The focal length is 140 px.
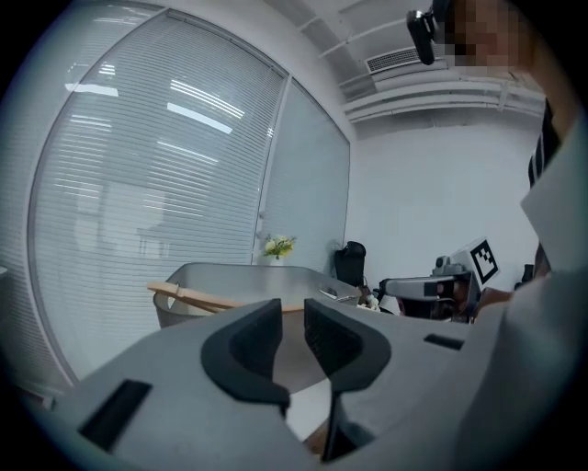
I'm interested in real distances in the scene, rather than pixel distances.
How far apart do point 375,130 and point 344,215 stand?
1.37m

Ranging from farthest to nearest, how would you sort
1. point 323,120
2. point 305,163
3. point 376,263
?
1. point 376,263
2. point 323,120
3. point 305,163

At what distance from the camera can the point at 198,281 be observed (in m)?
0.31

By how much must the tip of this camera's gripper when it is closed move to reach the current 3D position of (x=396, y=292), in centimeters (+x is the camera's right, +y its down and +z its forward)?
(14.0, 3.1, 5.3)

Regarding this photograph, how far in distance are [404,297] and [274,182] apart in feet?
2.66

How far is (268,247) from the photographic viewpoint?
2.175 ft

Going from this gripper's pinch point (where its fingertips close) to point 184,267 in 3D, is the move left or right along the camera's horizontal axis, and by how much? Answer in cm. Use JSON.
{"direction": "left", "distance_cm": 27.5}

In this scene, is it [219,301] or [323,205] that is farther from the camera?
[323,205]

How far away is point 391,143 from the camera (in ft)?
4.51

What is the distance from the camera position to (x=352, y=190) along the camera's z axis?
1.66 m

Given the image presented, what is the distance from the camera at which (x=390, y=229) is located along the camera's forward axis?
1329 mm

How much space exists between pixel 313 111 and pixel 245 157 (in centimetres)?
94.2

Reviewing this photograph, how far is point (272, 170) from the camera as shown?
0.79m

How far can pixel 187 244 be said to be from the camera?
0.50 m

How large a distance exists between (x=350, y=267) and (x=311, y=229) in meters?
0.68

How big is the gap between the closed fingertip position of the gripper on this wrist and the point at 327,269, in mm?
1298

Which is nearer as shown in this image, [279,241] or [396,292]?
[396,292]

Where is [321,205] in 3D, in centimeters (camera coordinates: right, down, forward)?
(24.3, -23.7, 117.2)

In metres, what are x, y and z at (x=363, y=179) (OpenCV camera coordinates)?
(0.895, -0.677, 1.593)

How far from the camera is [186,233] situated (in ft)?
1.64

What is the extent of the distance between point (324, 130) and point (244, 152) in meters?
0.98

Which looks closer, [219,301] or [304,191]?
[219,301]

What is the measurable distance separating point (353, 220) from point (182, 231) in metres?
1.65

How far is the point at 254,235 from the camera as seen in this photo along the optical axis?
2.380 feet

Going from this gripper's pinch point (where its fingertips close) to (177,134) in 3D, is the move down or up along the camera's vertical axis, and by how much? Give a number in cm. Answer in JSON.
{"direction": "up", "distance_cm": 46.9}

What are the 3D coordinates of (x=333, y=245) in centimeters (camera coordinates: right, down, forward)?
(40.5, 12.2, 136.6)

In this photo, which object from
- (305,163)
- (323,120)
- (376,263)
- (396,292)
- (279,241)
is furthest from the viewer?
(376,263)
